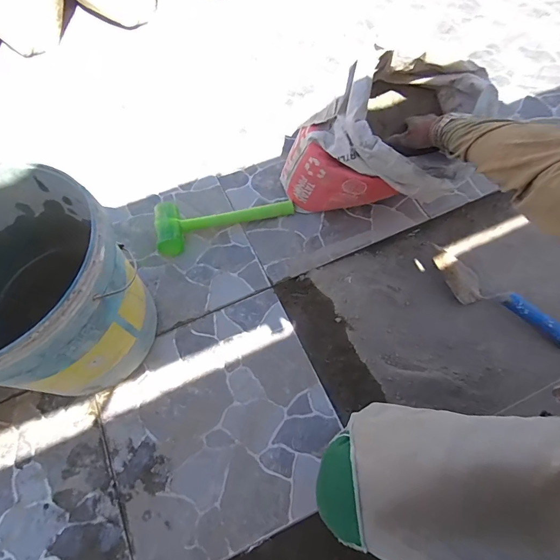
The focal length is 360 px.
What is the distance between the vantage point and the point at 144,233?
0.828 metres

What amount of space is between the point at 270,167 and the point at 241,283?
339 mm

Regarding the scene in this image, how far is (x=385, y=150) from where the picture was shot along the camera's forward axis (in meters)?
0.615

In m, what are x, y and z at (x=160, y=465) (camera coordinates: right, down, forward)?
(-0.212, 0.328, 0.613)

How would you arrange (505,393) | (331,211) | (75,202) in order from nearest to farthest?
(75,202)
(505,393)
(331,211)

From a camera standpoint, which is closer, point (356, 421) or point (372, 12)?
point (356, 421)

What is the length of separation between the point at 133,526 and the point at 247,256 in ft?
1.773

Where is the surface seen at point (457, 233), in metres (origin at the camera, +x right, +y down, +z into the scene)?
(0.416, -0.110, 0.853)

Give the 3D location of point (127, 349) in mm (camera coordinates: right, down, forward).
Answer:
(-260, 118, 592)

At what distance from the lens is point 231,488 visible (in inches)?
23.61

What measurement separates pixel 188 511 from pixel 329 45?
3.981ft

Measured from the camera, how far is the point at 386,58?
26.02 inches

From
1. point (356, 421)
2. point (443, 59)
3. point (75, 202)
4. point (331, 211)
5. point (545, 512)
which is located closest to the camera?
point (545, 512)

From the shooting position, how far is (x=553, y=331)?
2.327 ft

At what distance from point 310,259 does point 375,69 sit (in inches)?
15.26

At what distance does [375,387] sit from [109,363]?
1.562 ft

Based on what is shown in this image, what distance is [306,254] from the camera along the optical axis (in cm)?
80.2

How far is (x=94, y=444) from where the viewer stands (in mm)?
630

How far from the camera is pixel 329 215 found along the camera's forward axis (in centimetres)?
83.9

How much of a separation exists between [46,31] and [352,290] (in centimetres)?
119.7

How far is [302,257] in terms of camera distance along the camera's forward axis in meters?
0.799

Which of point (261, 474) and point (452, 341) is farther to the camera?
point (452, 341)
